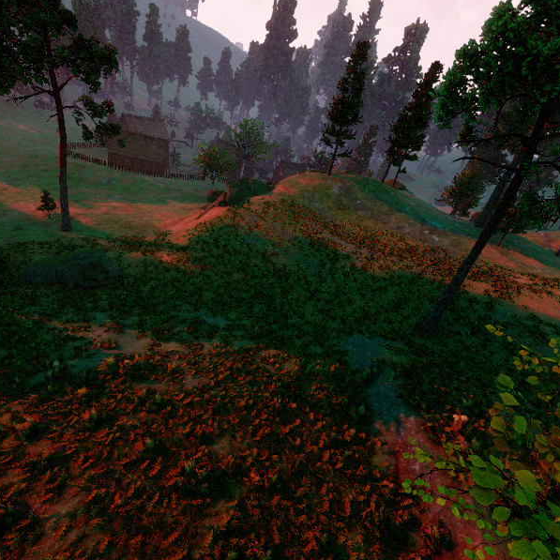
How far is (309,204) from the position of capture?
130ft

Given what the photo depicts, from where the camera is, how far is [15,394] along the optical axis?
1057 centimetres

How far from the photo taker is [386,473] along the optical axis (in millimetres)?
8851

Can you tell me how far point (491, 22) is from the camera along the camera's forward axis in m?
12.0

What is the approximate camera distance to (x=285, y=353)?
51.4 feet

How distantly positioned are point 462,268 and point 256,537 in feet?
52.6

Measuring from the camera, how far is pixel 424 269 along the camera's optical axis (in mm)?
25667

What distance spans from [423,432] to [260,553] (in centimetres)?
633

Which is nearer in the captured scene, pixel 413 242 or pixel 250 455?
pixel 250 455

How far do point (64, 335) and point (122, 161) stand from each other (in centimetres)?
7148

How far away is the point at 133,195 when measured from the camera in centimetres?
5617

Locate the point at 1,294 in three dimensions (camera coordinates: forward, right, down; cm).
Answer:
(2065, -1864, 91)

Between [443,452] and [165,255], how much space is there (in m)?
26.9

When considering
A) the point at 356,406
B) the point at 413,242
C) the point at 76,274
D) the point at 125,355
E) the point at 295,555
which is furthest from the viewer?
the point at 413,242

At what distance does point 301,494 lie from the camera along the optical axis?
7.51 metres

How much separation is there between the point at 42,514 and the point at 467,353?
743 inches

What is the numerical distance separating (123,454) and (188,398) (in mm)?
2609

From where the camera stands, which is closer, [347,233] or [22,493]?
[22,493]

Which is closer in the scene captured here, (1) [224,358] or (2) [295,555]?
(2) [295,555]

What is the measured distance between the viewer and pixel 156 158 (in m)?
74.0

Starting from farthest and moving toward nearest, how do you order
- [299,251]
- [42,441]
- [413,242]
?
[413,242] → [299,251] → [42,441]

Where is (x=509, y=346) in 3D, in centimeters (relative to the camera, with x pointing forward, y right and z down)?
(1747, 1362, 392)

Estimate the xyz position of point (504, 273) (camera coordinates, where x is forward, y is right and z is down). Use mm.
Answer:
(30059, 22941, -707)
